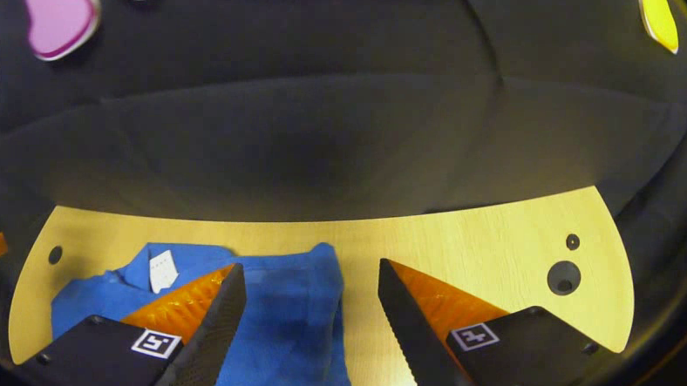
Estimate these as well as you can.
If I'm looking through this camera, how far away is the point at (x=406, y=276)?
13 centimeters.

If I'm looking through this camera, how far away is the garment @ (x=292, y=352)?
23 centimeters.

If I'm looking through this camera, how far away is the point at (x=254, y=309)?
28 centimeters.

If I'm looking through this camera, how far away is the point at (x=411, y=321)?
10 centimeters.

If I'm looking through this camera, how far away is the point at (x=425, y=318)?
10 centimeters.

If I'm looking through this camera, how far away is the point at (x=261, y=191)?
31 centimeters.

